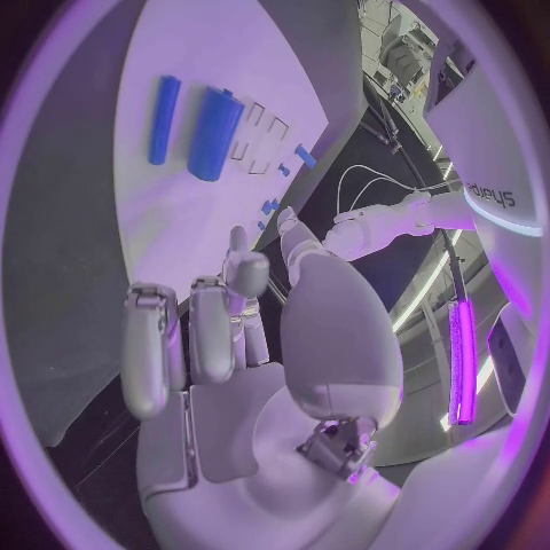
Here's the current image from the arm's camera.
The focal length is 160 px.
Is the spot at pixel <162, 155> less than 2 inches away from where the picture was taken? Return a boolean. false
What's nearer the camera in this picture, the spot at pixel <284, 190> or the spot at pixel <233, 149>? spot at pixel <233, 149>
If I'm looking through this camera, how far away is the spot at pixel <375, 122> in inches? 20
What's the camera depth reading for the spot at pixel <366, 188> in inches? 25
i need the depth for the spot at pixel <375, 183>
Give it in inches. 24
